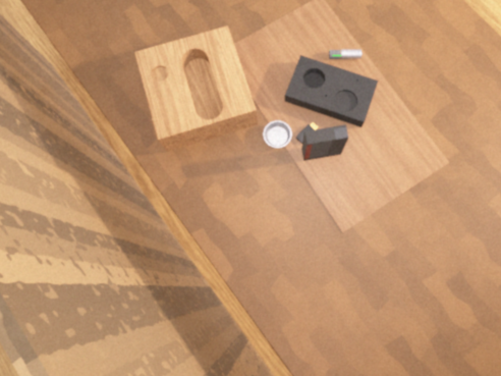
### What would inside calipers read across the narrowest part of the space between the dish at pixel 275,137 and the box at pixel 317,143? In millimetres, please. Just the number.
26

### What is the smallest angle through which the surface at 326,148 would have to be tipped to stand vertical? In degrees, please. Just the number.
0

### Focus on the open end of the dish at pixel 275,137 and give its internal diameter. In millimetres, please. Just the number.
49

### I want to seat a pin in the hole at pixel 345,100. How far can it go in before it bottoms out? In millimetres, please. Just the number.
6

